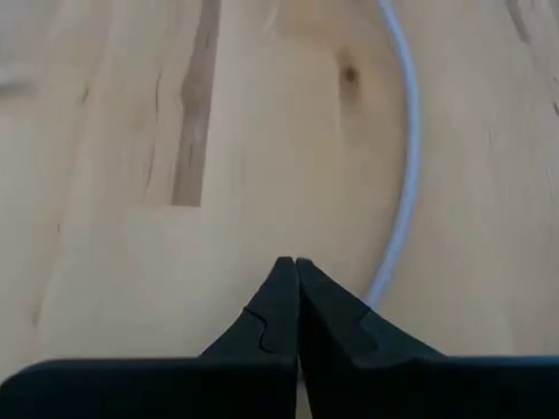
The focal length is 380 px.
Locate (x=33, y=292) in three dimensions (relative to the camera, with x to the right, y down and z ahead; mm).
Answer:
(-77, 26, 112)

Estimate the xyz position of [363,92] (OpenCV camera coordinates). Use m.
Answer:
(0.032, -0.045, 0.148)

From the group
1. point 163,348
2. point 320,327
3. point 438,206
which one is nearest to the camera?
point 320,327

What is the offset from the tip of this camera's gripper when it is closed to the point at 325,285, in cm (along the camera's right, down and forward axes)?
(0.6, -0.3, -2.4)

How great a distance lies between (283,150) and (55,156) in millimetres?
82

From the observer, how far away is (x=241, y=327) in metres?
0.065

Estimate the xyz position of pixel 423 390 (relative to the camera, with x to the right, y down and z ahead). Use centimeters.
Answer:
(1.4, 1.8, 3.8)

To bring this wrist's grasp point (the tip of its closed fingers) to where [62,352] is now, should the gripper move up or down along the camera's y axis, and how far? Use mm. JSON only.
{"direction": "down", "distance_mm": 22}

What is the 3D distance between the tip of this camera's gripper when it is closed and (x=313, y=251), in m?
0.015

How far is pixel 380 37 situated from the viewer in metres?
0.159

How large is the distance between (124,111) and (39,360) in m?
0.089

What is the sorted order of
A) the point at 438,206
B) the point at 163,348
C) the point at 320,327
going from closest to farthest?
the point at 320,327, the point at 163,348, the point at 438,206

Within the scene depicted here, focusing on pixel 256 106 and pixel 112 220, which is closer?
pixel 112 220

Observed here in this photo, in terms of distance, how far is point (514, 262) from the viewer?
0.124 meters

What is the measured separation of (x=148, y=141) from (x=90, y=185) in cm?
2.6

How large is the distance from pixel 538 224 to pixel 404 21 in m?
0.097

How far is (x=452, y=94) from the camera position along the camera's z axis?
5.86 inches

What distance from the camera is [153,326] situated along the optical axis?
0.363 ft

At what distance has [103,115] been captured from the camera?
138 millimetres

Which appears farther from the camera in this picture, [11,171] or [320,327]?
[11,171]

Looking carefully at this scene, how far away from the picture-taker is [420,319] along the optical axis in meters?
0.116

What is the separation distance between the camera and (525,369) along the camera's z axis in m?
0.036

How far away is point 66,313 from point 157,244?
3.4cm

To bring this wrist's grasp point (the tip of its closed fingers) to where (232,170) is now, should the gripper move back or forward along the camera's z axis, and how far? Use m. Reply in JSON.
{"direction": "forward", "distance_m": 0.022}

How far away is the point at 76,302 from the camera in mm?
112

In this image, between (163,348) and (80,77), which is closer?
(163,348)
